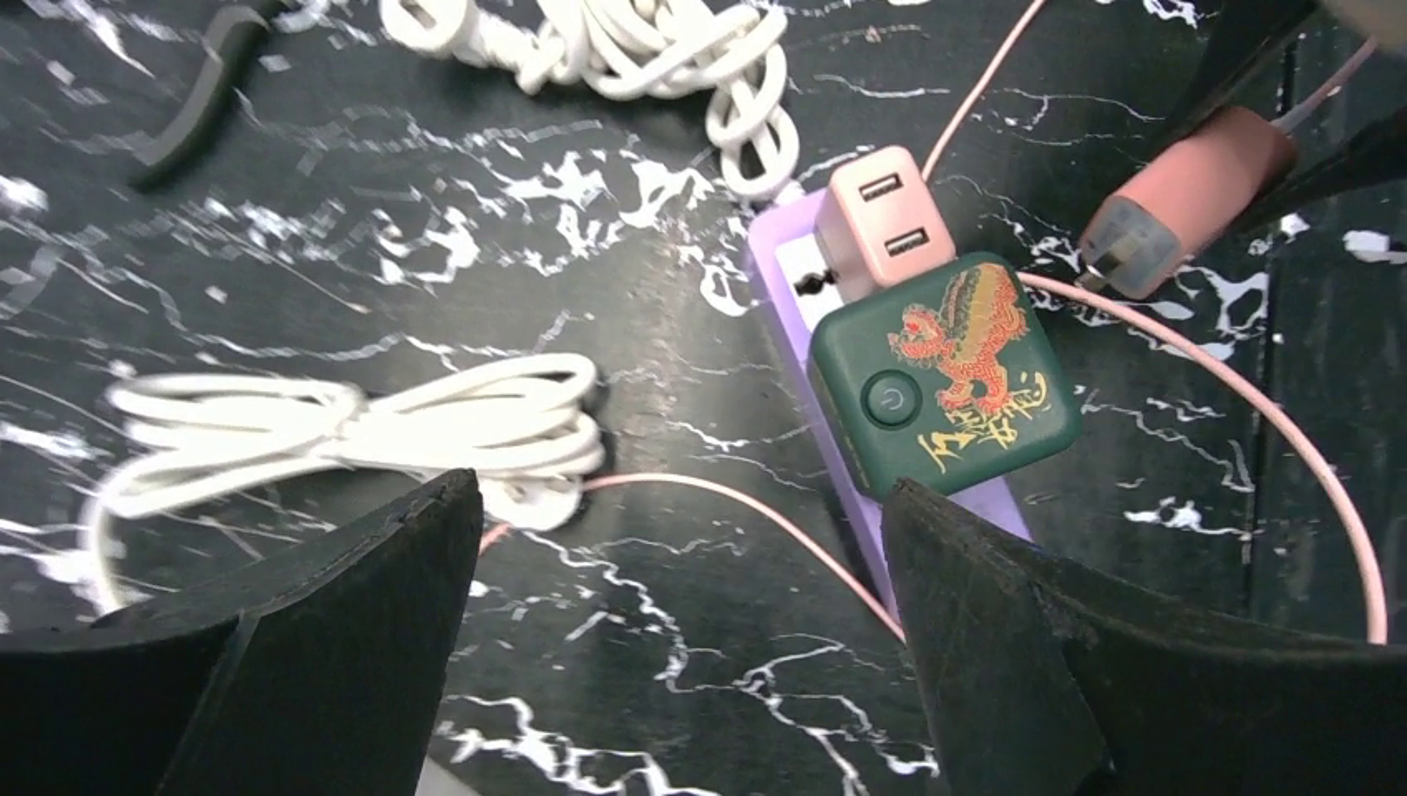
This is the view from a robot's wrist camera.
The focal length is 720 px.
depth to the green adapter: 7.2 inches.
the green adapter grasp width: 2.3 inches.
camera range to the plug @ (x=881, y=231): 8.1 inches.
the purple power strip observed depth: 9.9 inches.
